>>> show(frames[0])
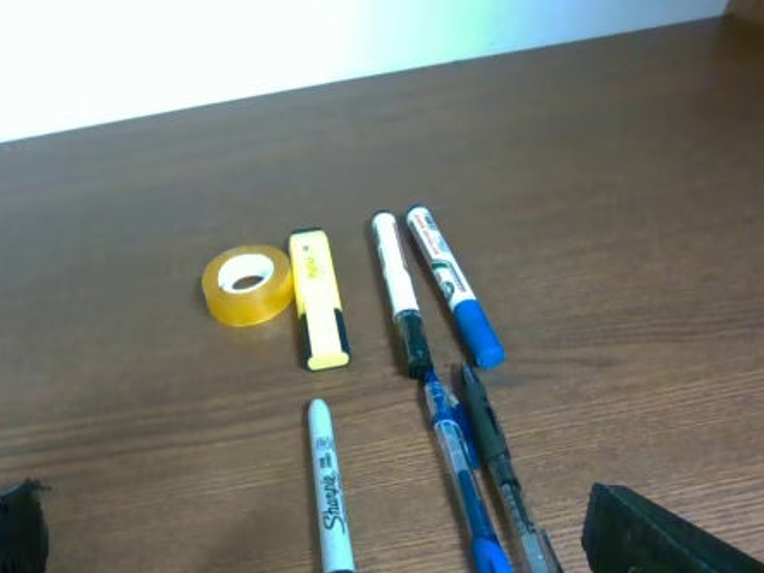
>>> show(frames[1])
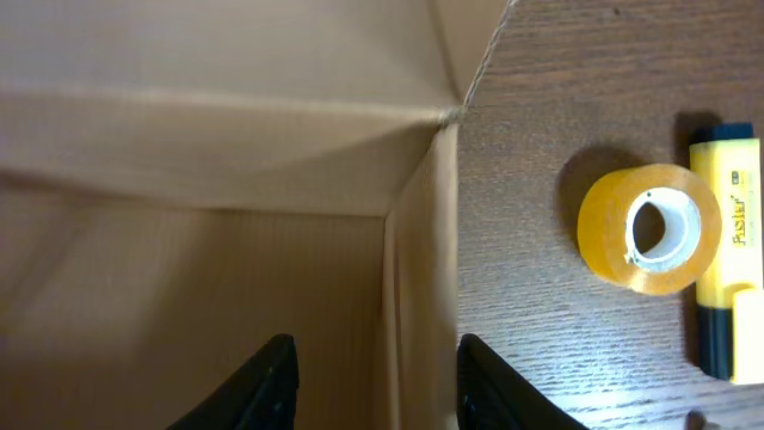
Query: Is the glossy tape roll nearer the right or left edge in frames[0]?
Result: Left
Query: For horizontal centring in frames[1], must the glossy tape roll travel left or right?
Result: Left
